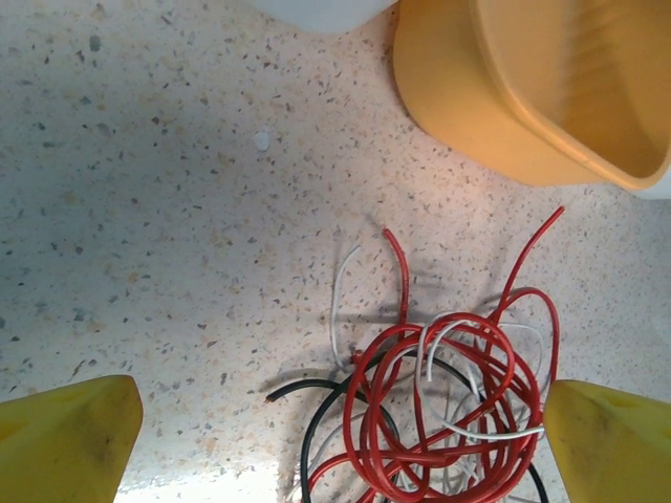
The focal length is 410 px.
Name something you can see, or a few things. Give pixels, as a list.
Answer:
- cables (440, 410)

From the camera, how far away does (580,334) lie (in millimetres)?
291

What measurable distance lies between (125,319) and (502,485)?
154 mm

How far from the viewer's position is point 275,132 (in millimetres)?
168

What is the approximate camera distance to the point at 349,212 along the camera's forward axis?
0.613ft

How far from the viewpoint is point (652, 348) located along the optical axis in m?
0.354

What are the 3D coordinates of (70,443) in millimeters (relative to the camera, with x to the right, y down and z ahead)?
(-47, 34, 72)

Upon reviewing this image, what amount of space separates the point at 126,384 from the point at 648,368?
415 millimetres

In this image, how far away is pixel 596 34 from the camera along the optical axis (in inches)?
10.37

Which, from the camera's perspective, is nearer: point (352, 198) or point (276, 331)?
point (276, 331)

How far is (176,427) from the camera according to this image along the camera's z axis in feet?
0.474

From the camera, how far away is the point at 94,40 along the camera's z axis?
0.134 m

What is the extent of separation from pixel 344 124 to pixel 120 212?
10.2 cm

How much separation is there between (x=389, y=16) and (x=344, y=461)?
20.8 cm

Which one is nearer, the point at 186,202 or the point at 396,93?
the point at 186,202

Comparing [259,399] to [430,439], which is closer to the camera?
[259,399]

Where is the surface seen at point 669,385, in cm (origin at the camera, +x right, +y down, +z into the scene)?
(30.5, 12.3, 36.9)

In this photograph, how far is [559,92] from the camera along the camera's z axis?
0.268 meters
